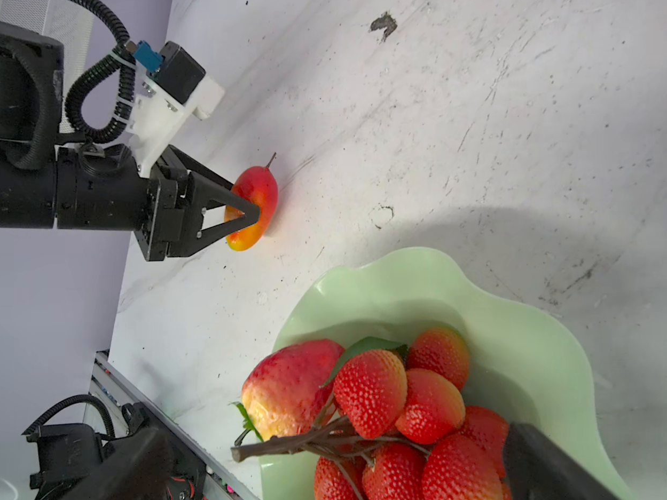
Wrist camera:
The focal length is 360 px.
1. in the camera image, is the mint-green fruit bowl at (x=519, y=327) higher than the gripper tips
Yes.
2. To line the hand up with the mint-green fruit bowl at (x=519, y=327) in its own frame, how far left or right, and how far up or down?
Right: 9.2 cm, down: 2.6 cm.
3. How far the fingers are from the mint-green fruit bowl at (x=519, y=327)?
12.1 cm.
